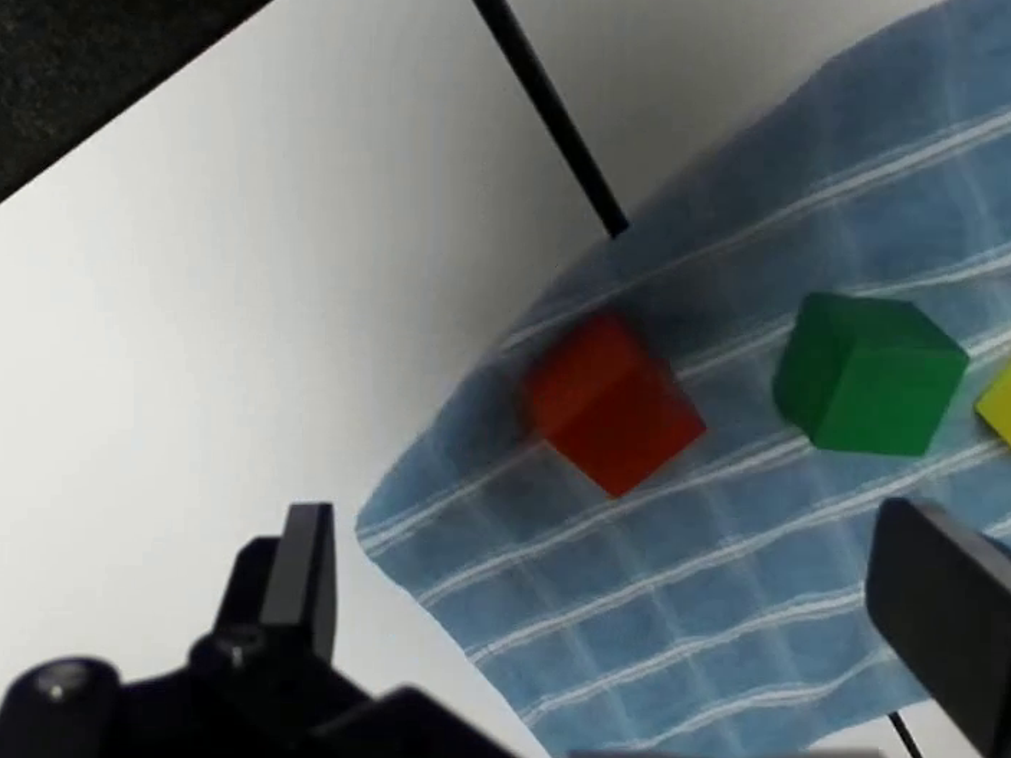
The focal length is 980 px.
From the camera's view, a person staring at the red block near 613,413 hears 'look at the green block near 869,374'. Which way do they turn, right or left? right
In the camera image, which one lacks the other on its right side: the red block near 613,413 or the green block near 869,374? the green block
